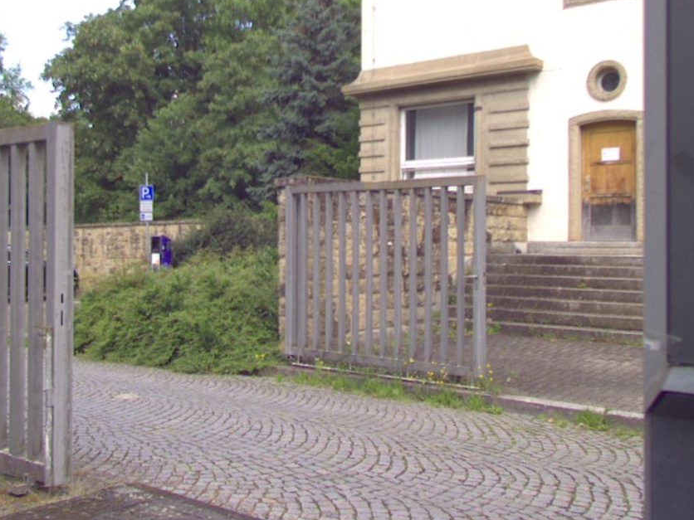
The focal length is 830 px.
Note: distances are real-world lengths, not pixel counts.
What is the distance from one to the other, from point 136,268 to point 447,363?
18.9 m

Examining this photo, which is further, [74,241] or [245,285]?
[245,285]

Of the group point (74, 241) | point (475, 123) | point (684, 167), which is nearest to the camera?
point (74, 241)

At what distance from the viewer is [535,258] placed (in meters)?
14.1

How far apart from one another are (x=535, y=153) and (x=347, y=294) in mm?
6331

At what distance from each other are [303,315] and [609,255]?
18.0 feet

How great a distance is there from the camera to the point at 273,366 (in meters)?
10.5

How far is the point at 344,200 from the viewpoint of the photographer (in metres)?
10.0

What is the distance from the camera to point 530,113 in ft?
52.6

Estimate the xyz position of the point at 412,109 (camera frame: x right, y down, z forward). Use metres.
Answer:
(1.35, -3.11, 17.66)

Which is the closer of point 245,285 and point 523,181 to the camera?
point 245,285

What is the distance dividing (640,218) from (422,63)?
5.30 metres

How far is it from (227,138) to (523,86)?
2479 centimetres

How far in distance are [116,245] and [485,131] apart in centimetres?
1597

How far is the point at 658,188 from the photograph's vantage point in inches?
582

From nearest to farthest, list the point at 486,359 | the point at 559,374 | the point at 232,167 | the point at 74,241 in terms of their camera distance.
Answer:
the point at 74,241, the point at 559,374, the point at 486,359, the point at 232,167

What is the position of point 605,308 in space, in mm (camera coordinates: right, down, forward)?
(3603, 645, 12298)

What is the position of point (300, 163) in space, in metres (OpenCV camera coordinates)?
(-1.48, -2.92, 25.74)

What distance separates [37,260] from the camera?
4766 mm

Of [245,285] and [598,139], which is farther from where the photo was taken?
[598,139]

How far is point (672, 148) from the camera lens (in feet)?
48.0

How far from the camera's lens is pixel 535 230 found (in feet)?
52.6

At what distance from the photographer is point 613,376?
9737mm
